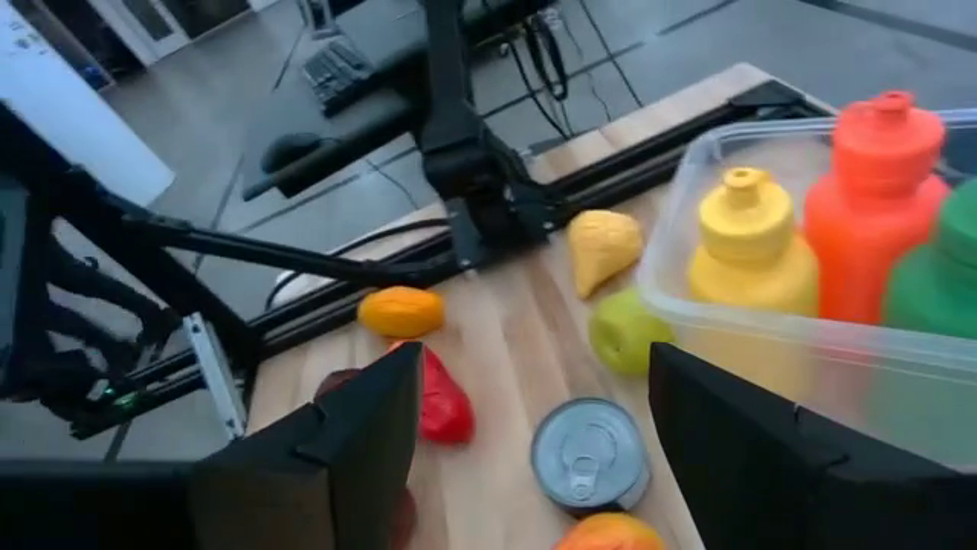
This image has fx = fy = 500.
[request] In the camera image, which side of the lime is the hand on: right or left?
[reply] left
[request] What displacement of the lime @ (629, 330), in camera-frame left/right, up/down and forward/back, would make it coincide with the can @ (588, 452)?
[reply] left 1 in; down 3 in; back 1 in
